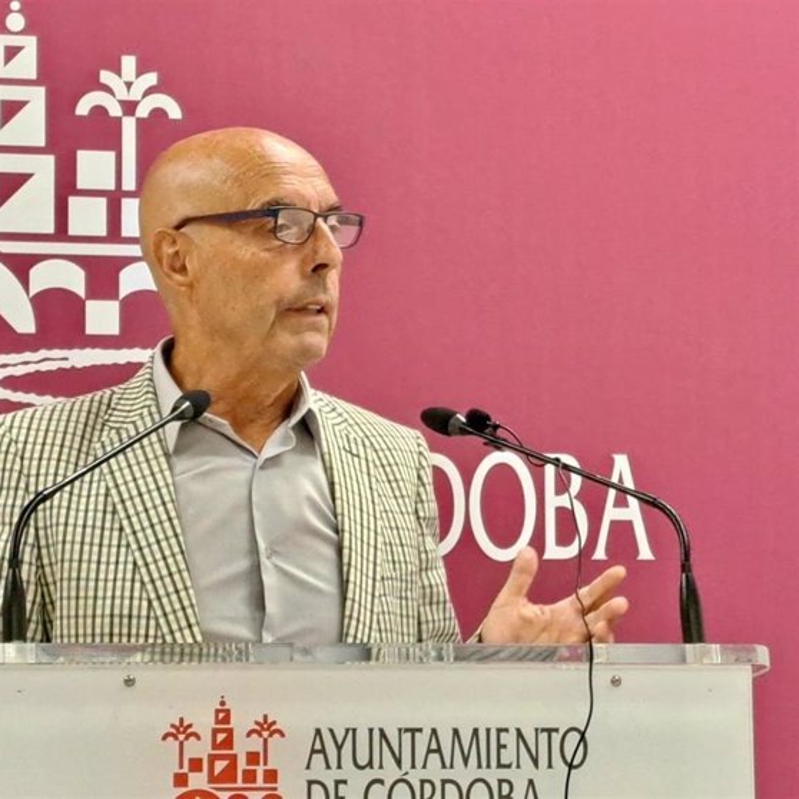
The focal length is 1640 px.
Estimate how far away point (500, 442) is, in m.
2.092
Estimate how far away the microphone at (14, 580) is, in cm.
203.1
